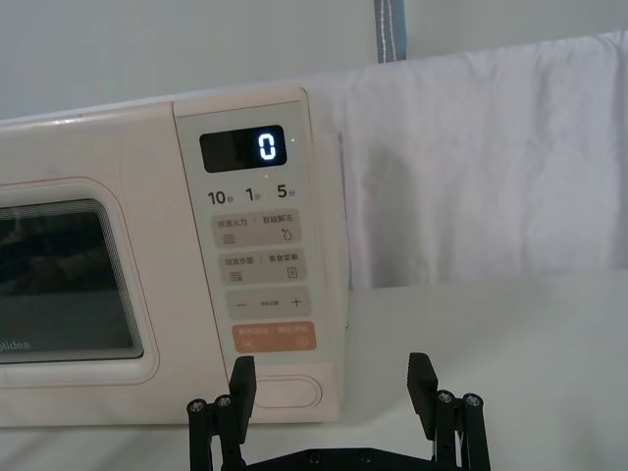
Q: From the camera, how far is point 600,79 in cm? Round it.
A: 51 centimetres
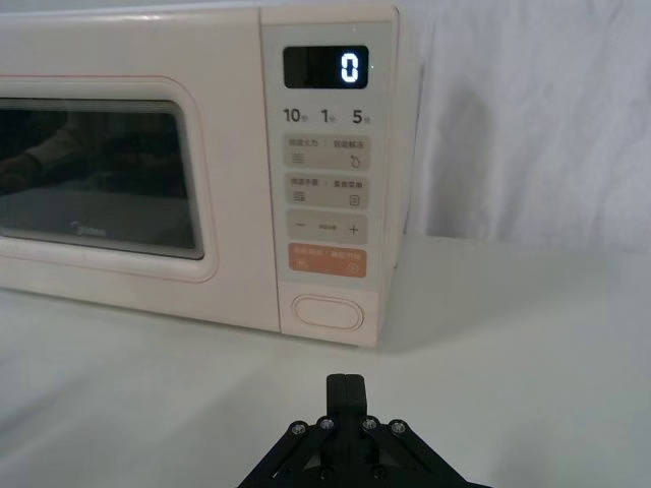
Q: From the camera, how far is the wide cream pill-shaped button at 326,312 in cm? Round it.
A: 31 centimetres
